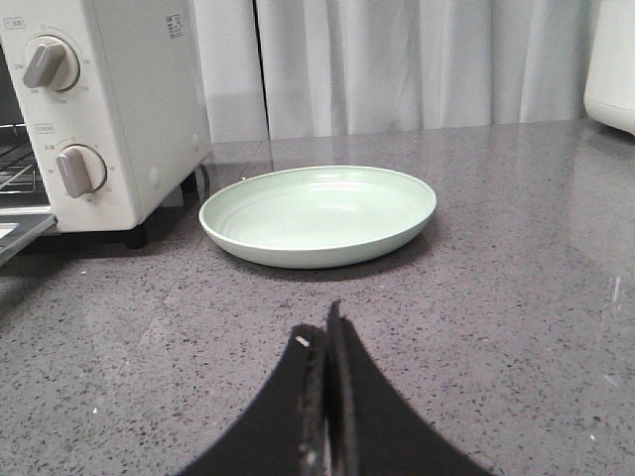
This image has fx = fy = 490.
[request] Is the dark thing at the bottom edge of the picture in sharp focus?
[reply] No, the dark thing at the bottom edge looks blurry.
[request] What is the distance between the camera and the white appliance at (613, 65) in mm? Number only.
[reply] 576
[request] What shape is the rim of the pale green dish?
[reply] The rim of the dish is round.
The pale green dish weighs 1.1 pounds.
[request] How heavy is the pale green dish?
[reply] The pale green dish weighs 1.1 pounds.
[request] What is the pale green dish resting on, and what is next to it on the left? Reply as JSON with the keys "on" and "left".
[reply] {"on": "speckled grey countertop", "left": "white appliance with two knobs"}
[request] Does the point at (293, 376) appear closer to the camera than the point at (580, 382) in this picture?
[reply] Yes
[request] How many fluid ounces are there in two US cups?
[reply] 16 fluid ounces
